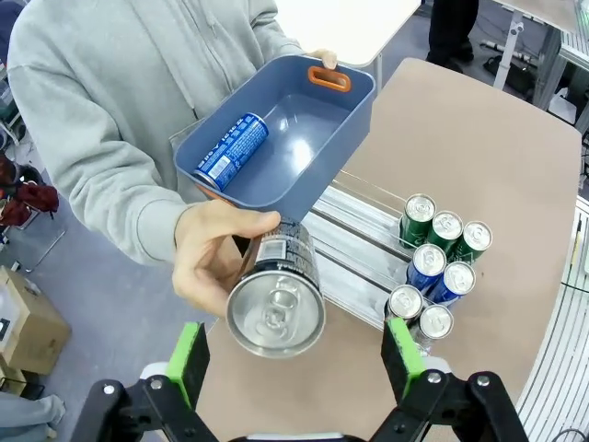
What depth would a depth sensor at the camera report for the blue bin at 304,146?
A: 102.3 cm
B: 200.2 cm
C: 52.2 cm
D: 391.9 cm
C
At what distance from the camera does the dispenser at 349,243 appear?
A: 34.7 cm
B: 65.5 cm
B
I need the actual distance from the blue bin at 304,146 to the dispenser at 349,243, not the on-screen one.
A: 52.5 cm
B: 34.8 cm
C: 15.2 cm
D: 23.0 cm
D
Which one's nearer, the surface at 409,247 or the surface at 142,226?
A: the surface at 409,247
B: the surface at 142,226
B
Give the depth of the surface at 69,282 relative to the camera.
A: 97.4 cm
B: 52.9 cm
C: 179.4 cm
C
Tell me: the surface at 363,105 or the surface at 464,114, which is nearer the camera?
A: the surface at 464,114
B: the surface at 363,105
B
